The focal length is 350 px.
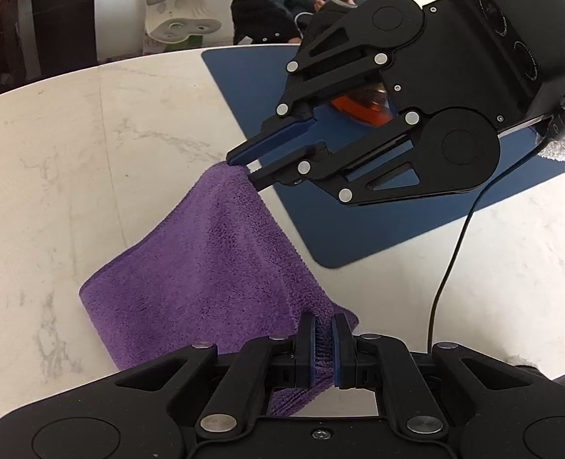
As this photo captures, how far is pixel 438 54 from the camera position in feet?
0.501

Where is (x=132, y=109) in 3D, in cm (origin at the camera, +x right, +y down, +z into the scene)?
(-18.0, -14.0, 36.9)

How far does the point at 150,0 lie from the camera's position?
1.465m

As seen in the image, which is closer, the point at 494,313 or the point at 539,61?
the point at 539,61

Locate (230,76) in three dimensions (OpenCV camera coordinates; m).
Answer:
(-0.075, -0.208, 0.442)

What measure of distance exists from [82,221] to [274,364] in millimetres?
259

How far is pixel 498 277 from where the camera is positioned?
35.1cm

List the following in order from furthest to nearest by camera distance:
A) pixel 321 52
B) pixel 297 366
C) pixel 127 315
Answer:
pixel 127 315, pixel 321 52, pixel 297 366

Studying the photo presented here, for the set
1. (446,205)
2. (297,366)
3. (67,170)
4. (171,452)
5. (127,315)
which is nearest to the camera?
(171,452)

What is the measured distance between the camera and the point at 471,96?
0.145 metres

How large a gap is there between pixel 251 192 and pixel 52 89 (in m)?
0.373

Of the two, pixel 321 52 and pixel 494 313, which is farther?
pixel 494 313

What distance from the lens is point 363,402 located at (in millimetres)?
244

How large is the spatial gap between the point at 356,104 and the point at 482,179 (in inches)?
12.15

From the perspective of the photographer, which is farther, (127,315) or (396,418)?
(127,315)

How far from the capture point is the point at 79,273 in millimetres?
253

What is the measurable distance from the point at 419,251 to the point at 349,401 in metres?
0.177

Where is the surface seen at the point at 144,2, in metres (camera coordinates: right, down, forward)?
(-0.772, -1.207, 1.472)

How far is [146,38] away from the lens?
1573mm

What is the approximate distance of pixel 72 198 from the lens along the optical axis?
0.946ft

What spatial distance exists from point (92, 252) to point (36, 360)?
0.339 ft

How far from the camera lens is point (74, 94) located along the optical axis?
14.40 inches

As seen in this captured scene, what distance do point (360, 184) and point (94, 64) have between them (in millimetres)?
1775
